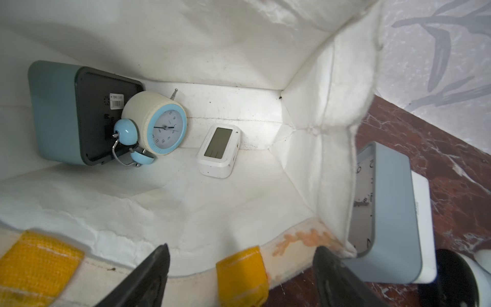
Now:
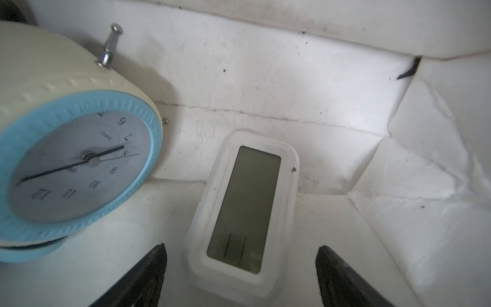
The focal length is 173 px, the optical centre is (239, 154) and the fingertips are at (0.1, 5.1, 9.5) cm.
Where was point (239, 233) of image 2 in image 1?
[215, 150]
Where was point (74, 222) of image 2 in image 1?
[163, 149]
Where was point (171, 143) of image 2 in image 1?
[189, 133]
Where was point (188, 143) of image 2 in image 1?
[196, 133]
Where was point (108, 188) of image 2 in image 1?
[170, 142]
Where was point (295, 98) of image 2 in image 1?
[240, 110]
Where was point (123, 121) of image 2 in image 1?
[174, 118]
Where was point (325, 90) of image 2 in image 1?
[252, 106]
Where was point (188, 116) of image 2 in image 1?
[196, 121]
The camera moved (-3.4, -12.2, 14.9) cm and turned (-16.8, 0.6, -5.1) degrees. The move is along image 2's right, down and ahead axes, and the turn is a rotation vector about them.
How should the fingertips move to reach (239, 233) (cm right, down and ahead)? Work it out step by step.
Match in image 1: (215, 150)
Lens distortion: small
Corrected for the turn = (215, 150) rotated by (16.8, -0.6, 5.1) degrees = (215, 95)
Parallax in y = 95 − 233 = -138 px
Pixels from centre = 95 − 154 = -59 px
Depth = (focal length × move down − pixels from centre × move ahead) / parallax = (173 × (-12.2) − (-59) × 14.9) / (-138) = (-2110.6 − (-879.1)) / (-138) = -1231.5 / (-138) = 8.9 cm
Right of the camera ≈ 0.0 cm
Down from the camera ≈ 3.8 cm
Offset = (right, down, depth) − fingertips = (0.0, 3.8, 8.9) − (0.1, 5.1, 9.5) = (-0.1, -1.3, -0.6) cm
Between the fingers? maybe
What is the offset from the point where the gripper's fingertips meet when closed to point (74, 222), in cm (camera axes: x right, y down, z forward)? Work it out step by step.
Match in image 1: (163, 149)
Lens distortion: small
Corrected for the turn = (163, 149) rotated by (16.8, -0.6, 5.1) degrees = (159, 89)
Parallax in y = 89 − 222 = -133 px
Pixels from centre = 89 − 154 = -65 px
Depth = (focal length × move down − pixels from centre × move ahead) / parallax = (173 × (-12.2) − (-65) × 14.9) / (-133) = (-2110.6 − (-968.5)) / (-133) = -1142.1 / (-133) = 8.6 cm
Right of the camera ≈ -8.2 cm
Down from the camera ≈ 3.1 cm
Offset = (right, down, depth) − fingertips = (-8.2, 3.1, 8.6) − (0.1, 5.1, 9.5) = (-8.3, -2.0, -0.9) cm
Between the fingers? no
